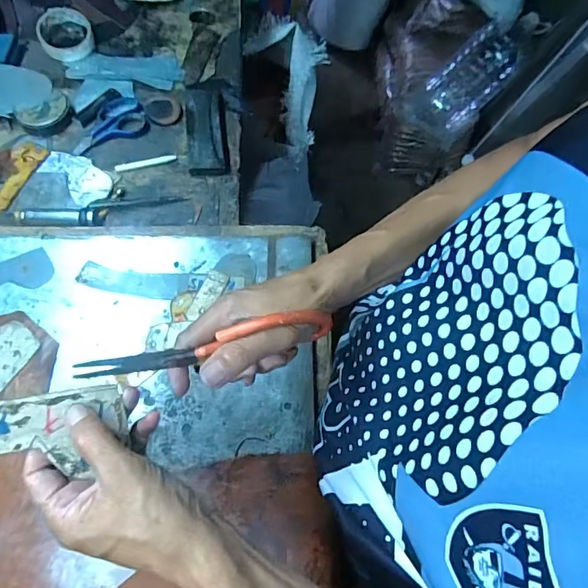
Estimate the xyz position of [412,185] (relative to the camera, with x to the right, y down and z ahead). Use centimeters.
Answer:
(44.6, -41.5, 178.6)

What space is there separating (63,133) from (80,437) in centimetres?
54.5

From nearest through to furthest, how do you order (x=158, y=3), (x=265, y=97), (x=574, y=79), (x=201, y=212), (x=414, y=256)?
(x=414, y=256), (x=201, y=212), (x=158, y=3), (x=265, y=97), (x=574, y=79)

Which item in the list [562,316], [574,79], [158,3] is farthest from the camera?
[574,79]

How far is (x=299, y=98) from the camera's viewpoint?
100.0 cm

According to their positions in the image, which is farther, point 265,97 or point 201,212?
point 265,97

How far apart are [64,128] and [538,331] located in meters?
0.673

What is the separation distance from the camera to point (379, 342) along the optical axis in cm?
37.1

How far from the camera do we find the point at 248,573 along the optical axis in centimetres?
26.0

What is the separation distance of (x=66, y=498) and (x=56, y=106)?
1.922ft

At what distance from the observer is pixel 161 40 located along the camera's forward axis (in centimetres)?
77.4

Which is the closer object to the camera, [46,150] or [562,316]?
[562,316]

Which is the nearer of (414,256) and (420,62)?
(414,256)

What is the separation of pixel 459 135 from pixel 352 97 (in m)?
0.468

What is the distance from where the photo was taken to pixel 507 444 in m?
0.223

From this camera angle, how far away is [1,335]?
498mm

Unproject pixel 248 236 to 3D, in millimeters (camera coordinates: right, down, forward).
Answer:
(-57, -71, 560)

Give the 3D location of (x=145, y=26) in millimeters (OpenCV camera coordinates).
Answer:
(-261, -469, 782)

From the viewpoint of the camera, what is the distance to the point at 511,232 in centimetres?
27.0

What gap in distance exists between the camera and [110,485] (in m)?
0.255

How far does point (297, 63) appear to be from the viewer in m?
0.967

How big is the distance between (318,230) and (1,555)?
18.64 inches

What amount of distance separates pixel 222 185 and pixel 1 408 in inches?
17.19
